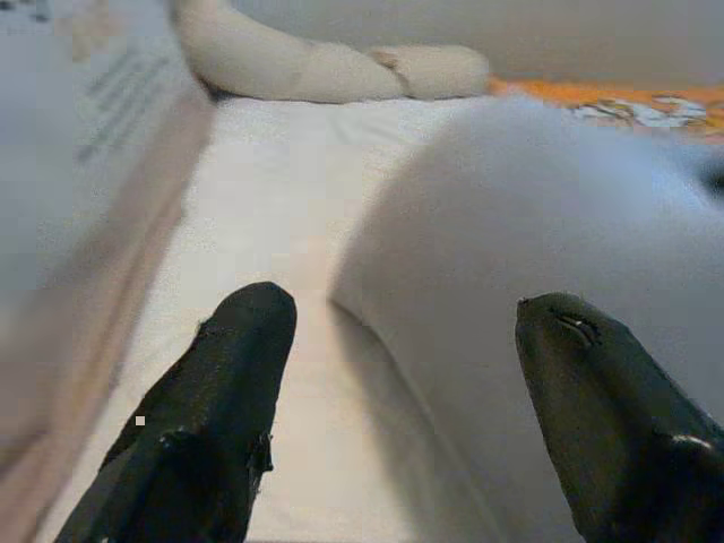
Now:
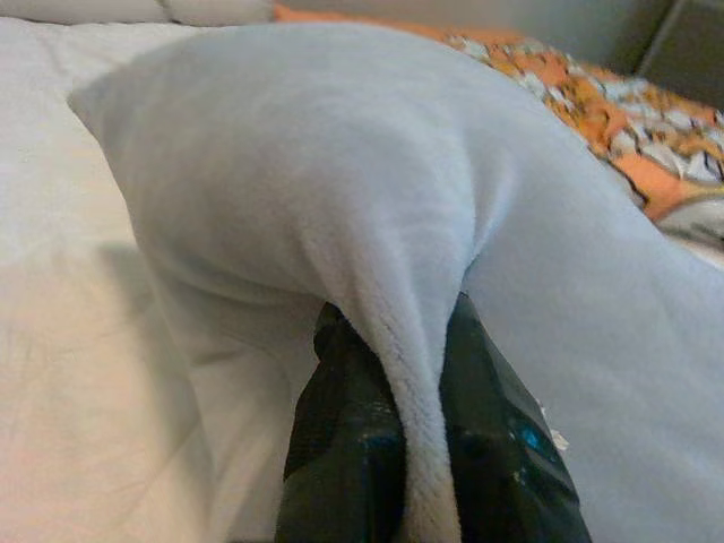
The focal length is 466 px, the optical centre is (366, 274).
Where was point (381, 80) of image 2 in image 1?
out of view
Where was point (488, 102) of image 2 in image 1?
out of view
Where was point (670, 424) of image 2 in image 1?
out of view
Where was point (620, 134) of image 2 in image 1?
out of view
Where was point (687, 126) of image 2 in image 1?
out of view
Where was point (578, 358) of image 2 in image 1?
out of view
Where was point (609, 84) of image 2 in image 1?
out of view
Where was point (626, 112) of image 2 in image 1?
out of view
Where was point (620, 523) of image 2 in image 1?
out of view
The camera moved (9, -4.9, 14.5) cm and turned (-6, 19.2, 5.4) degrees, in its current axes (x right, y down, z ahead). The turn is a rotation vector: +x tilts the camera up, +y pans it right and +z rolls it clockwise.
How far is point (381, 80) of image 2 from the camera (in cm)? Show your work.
Match in image 1: out of view, so can't triangulate
Estimated depth ≈ 12.1 cm
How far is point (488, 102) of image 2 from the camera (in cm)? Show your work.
Match in image 1: out of view, so can't triangulate
Estimated depth ≈ 13.2 cm
